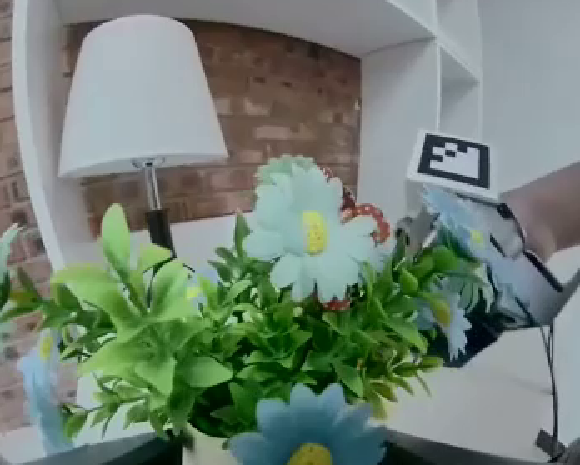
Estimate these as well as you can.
Q1. I need to know if the spot at pixel (x=137, y=97) is closer than 4 in to the camera. Reply YES or NO.
A1. NO.

Q2. How far off is the spot at pixel (x=74, y=105) from whoever took this picture? Roughly is fine. Tell me briefly.
A2. Its depth is about 9 in.

Q3. how far is it the spot at pixel (x=160, y=85) to the spot at pixel (x=415, y=165)
Roughly is fine. Tell me briefly.
A3. Straight line: 10 in.

Q4. If I'm looking through this camera, how far away is the spot at pixel (x=415, y=165)? Roughly is fine. Tell me briefly.
A4. About 7 in from the camera.

Q5. At what distance from the camera does the spot at pixel (x=184, y=102) appear? Roughly is fine. Tell me briefly.
A5. Its depth is about 11 in.

Q6. Report the depth value at the spot at pixel (x=74, y=160). Roughly is fine. Tell me briefly.
A6. The camera is 8 in from the spot at pixel (x=74, y=160).

